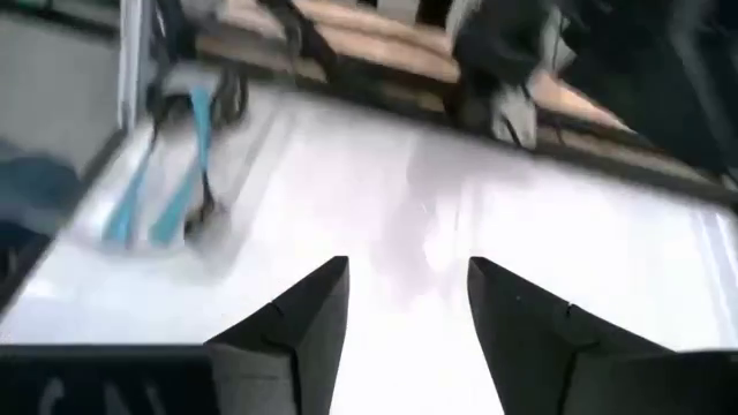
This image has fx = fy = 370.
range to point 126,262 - 13.6 in
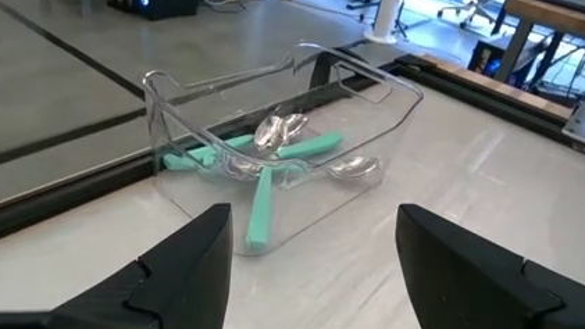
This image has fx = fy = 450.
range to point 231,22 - 138.7 in
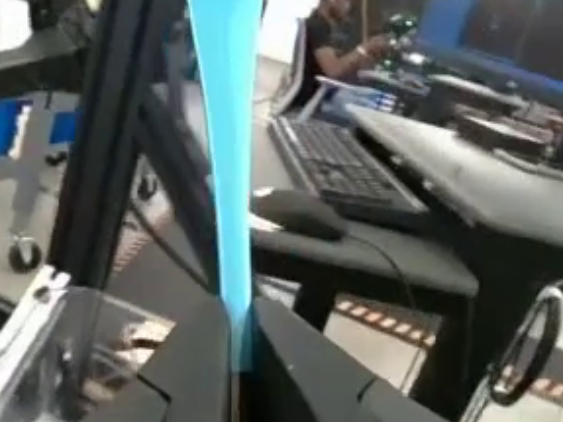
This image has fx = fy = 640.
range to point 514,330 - 31.7 in
